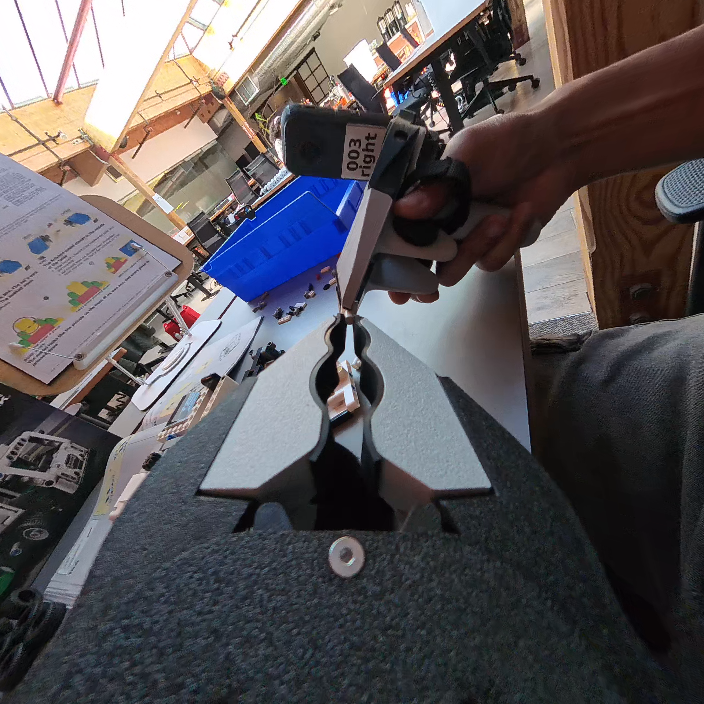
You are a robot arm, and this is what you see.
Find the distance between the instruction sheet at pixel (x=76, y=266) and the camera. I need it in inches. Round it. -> 20 in
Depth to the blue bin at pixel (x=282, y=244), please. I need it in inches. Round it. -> 19 in
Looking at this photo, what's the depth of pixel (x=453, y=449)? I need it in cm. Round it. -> 7 cm
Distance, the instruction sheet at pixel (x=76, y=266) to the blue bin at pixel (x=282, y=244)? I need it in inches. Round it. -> 14 in
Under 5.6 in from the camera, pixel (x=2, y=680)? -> No
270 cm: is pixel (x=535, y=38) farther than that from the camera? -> Yes
